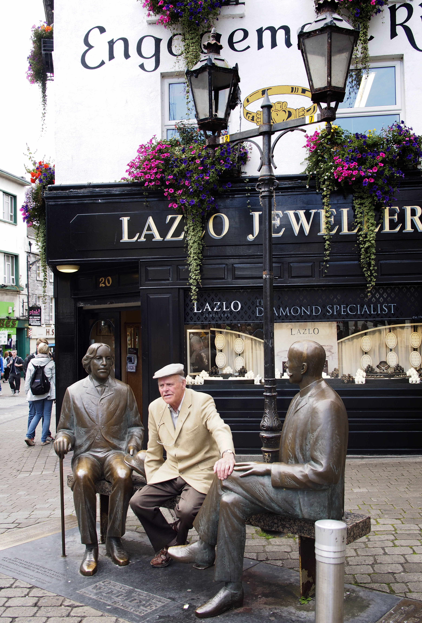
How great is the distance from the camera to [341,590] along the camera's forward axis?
2.57 m

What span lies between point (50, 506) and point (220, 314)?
3.73 meters

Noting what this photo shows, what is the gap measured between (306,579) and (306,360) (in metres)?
1.45

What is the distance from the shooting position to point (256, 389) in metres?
8.07

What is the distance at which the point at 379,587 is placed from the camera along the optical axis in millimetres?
3596

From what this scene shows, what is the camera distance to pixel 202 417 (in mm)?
3920

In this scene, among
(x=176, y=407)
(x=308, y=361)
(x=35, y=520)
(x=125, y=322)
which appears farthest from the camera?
(x=125, y=322)

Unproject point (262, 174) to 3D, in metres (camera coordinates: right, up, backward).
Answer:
(0.47, 1.24, -4.63)

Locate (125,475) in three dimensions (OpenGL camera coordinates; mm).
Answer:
(-675, -1296, -4062)

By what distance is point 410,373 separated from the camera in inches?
313

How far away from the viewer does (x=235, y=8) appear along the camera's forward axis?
8297mm

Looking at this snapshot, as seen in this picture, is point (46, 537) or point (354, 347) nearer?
point (46, 537)

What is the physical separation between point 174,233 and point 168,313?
4.13 feet

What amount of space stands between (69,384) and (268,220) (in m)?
5.70

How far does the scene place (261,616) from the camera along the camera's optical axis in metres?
3.16

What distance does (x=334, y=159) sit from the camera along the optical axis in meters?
7.45

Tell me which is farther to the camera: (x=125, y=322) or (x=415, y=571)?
(x=125, y=322)

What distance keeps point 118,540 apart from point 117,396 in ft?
3.77

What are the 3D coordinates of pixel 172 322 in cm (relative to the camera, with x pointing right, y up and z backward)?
(-60, -18, -797)

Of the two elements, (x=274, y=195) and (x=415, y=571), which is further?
(x=274, y=195)

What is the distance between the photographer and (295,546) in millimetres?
4438

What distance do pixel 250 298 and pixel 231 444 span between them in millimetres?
4662

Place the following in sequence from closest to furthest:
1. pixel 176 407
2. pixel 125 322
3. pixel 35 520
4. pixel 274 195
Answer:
1. pixel 176 407
2. pixel 35 520
3. pixel 274 195
4. pixel 125 322
